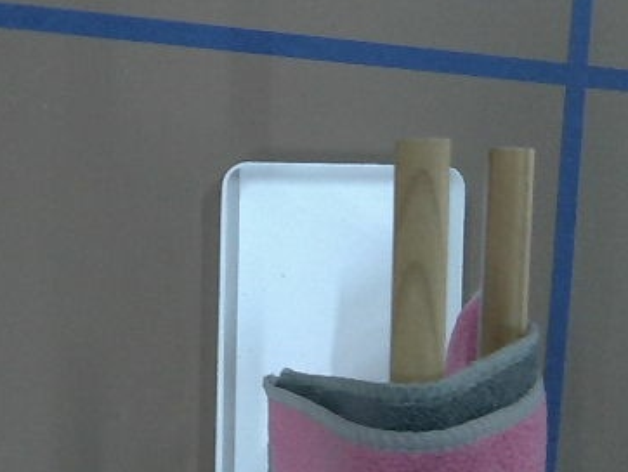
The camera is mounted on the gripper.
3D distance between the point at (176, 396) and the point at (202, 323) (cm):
3.2
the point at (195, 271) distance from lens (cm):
33.5
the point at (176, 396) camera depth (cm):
33.5
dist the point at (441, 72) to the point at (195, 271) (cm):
13.9
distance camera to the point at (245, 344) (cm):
34.1
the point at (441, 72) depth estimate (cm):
36.0
